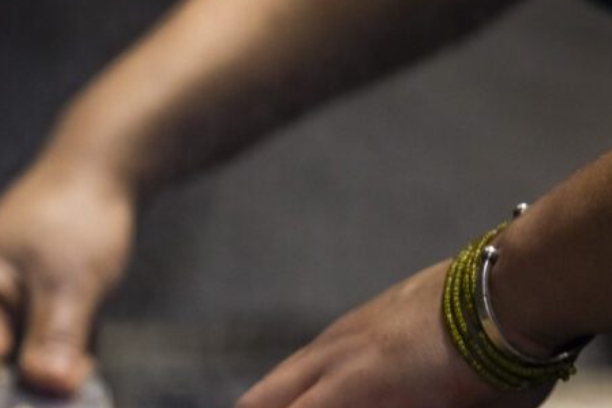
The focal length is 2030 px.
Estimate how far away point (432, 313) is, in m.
0.81
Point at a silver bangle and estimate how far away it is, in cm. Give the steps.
Location: (494, 321)
Edge pixels: (481, 250), (530, 365)
Apparent span = √((530 - 481)² + (365 - 250)²) = 125 px
Actual span ≈ 4.9 cm
Distance from the camera = focal length × actual span / apparent span = 2030 × 4.9 / 125 = 79.6 cm
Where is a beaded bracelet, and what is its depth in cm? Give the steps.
Location: (487, 329)
Edge pixels: (455, 255), (530, 388)
Apparent span = √((530 - 455)² + (388 - 255)²) = 153 px
Actual span ≈ 6.1 cm
Distance from the camera = focal length × actual span / apparent span = 2030 × 6.1 / 153 = 80.9 cm
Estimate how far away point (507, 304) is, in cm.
79.6
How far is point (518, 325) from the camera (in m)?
0.80
